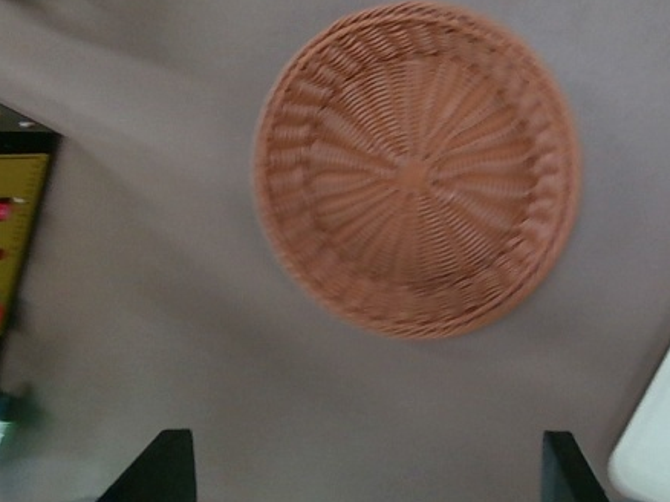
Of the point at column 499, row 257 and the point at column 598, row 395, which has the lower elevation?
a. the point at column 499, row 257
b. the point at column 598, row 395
b. the point at column 598, row 395
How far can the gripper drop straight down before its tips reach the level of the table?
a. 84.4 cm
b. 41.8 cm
b. 41.8 cm
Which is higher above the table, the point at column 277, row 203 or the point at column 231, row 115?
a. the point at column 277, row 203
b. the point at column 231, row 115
a. the point at column 277, row 203
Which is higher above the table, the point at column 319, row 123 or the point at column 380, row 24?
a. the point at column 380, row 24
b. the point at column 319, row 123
a. the point at column 380, row 24
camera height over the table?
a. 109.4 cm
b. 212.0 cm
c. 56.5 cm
c. 56.5 cm
